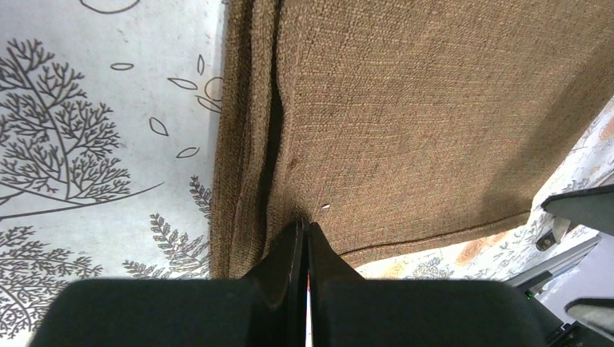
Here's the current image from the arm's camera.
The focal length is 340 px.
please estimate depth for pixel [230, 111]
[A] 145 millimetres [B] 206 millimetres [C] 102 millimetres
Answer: [C]
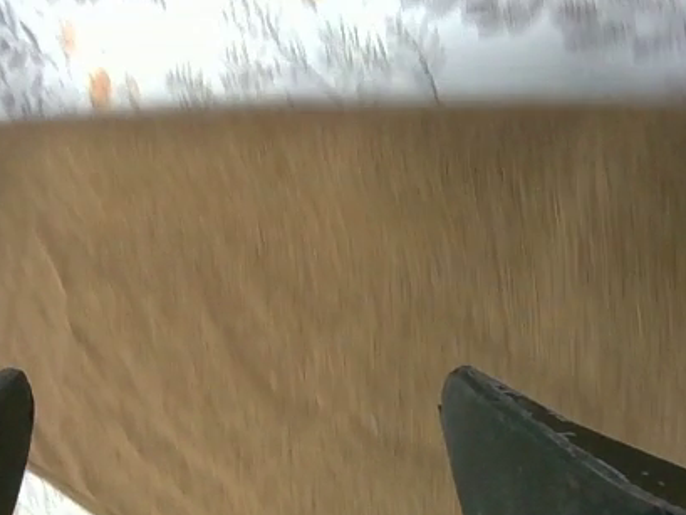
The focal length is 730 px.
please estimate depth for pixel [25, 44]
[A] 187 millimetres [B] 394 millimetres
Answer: [B]
